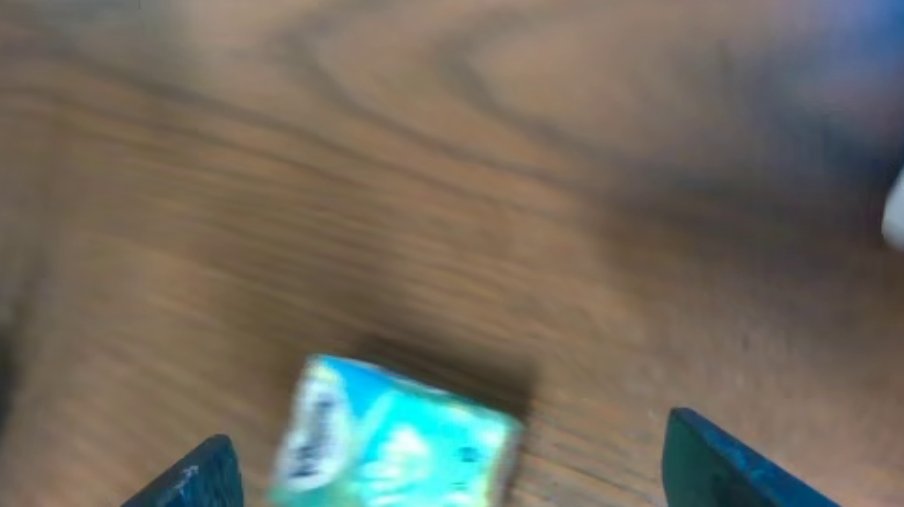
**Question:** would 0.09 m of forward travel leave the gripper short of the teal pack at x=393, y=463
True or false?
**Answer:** False

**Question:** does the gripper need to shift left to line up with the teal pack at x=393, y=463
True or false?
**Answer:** True

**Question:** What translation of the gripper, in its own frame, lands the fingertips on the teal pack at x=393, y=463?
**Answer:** 0.012 m to the left, then 0.066 m down, then 0.072 m forward

